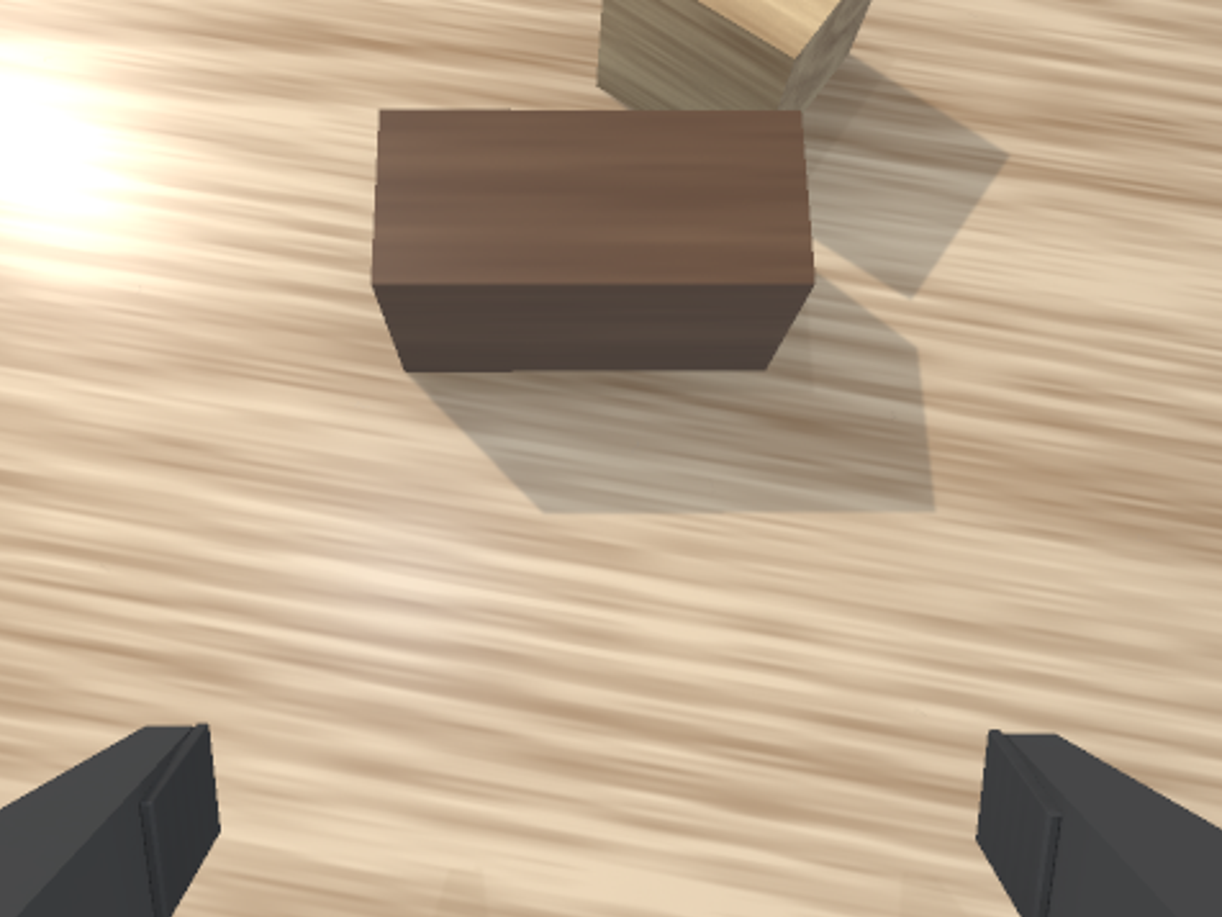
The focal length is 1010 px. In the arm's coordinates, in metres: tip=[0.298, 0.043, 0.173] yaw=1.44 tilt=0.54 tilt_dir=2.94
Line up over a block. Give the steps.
Block: at (591, 240)
Spot straight below the gripper: (569, 763)
Error right in the picture ≈ 0.002 m
Error up in the picture ≈ 0.100 m
Picture right, in the arm's axes = (cos(yaw), sin(yaw)) = (cos(1.44), sin(1.44)) = (0.130, 0.991)
Picture up, in the arm's axes = (-sin(yaw), cos(yaw)) = (-0.991, 0.130)
Move = error right × picture right + error up × picture up = 0.002 × (0.130, 0.991) + 0.100 × (-0.991, 0.130) = (-0.099, 0.015) m
Target = tip + move = (0.298, 0.043) + (-0.099, 0.015) = (0.199, 0.058) m
Distance to move = √((-0.099)² + 0.015²) = 0.100 m
Lined up before the move (within 0.02 m)? 0.100 ≥ 0.02, so no
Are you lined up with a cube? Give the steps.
Cube: at (722, 52)
Spot straight below the gripper: (569, 763)
Error right in the picture ≈ 0.031 m
Error up in the picture ≈ 0.152 m
Picture right, in the arm's axes = (cos(yaw), sin(yaw)) = (cos(1.44), sin(1.44)) = (0.130, 0.991)
Picture up, in the arm's axes = (-sin(yaw), cos(yaw)) = (-0.991, 0.130)
Move = error right × picture right + error up × picture up = 0.031 × (0.130, 0.991) + 0.152 × (-0.991, 0.130) = (-0.147, 0.050) m
Target = tip + move = (0.298, 0.043) + (-0.147, 0.050) = (0.151, 0.093) m
Distance to move = √((-0.147)² + 0.050²) = 0.155 m
Lined up (within 0.02 m)? 0.155 ≥ 0.02, so no
